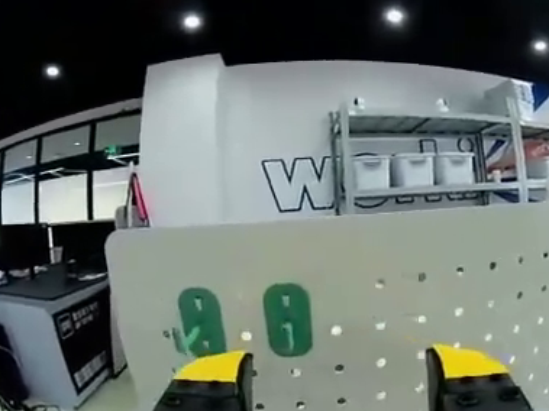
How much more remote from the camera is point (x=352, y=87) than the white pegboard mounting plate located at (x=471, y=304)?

247 centimeters

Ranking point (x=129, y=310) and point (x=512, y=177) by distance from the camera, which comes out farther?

point (x=512, y=177)

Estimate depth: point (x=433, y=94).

257 centimeters

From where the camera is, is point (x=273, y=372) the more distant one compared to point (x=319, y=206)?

no

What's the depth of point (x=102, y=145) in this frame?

328 centimeters

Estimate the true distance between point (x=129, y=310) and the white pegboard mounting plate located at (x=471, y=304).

21 centimeters

